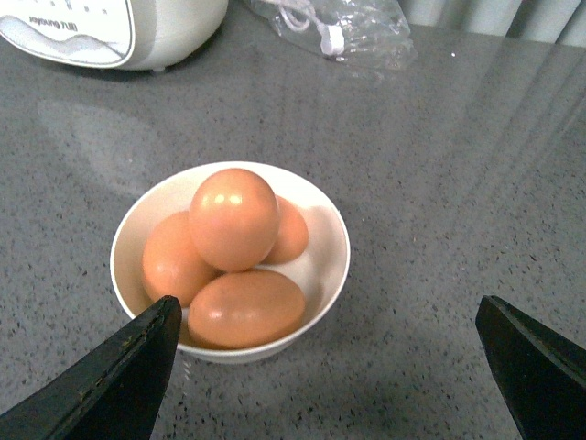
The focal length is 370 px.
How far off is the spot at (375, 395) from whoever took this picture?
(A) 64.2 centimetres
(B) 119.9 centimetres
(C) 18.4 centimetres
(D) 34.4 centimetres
C
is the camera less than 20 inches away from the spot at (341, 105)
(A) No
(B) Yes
B
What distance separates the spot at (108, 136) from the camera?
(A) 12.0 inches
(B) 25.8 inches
A
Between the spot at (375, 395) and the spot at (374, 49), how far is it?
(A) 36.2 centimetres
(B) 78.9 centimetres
A
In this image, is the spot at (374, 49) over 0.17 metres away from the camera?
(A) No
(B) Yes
B
